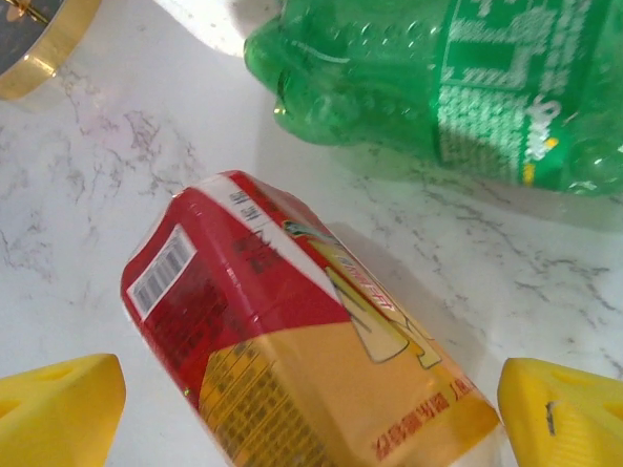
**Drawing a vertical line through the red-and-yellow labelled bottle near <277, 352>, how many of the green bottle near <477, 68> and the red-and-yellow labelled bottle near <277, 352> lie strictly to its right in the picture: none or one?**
one

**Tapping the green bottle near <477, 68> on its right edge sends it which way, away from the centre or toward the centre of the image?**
toward the centre

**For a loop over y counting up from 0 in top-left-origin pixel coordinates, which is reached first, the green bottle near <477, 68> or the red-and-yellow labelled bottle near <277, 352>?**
the green bottle

